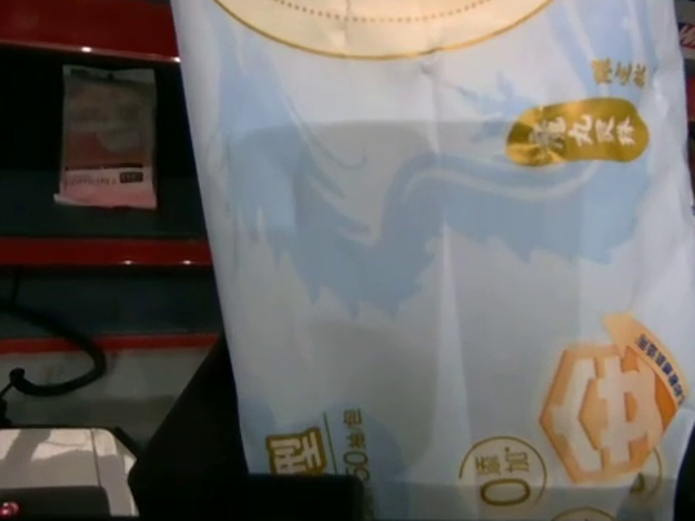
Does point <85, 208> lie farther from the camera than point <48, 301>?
No.
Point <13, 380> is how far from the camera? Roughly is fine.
About 105 centimetres.
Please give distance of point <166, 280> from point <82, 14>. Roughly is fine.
About 81 centimetres.
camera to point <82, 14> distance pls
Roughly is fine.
About 32 centimetres.
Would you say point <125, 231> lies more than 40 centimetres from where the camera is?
Yes.
